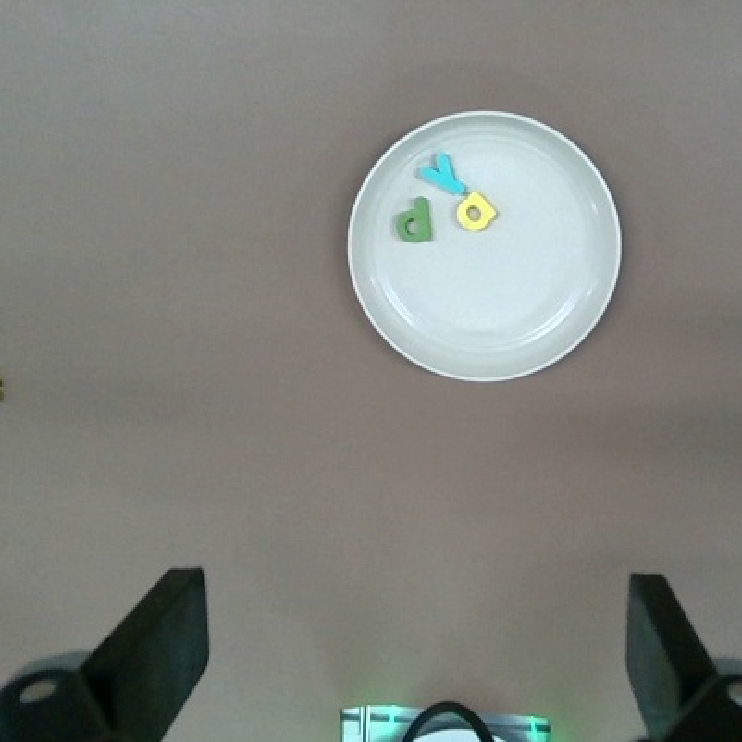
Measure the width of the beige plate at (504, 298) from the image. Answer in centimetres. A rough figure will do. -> 20 cm
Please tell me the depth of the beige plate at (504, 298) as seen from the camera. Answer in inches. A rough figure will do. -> 22 in
